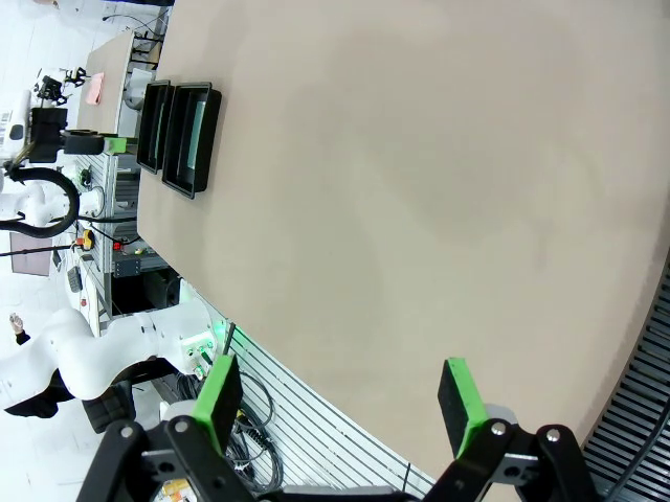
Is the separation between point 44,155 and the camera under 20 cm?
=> No.
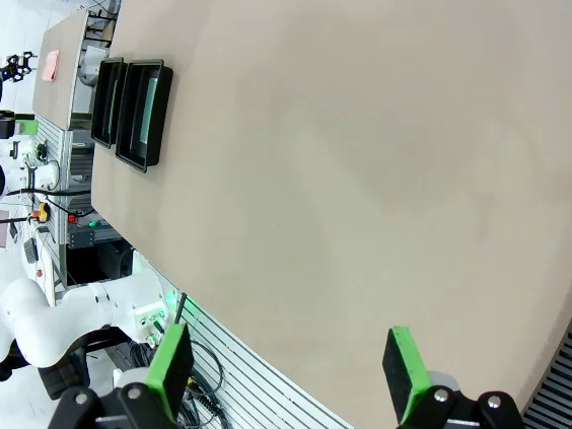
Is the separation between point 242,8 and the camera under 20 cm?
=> No.
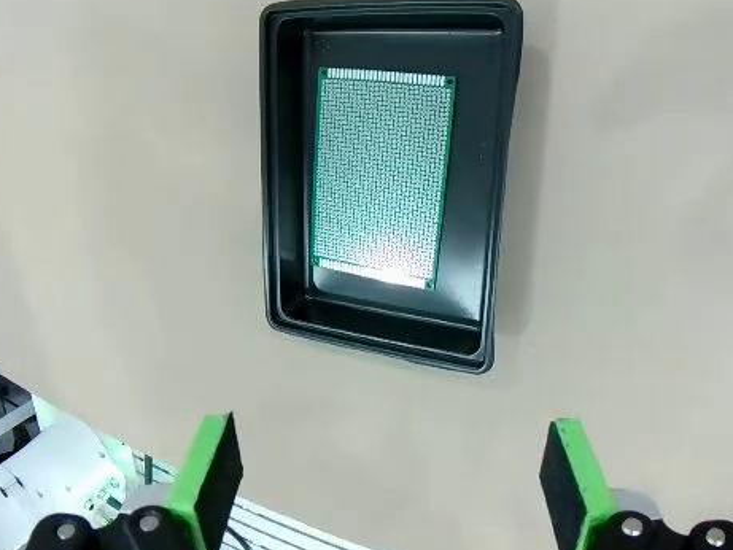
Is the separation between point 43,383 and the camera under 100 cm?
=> Yes.
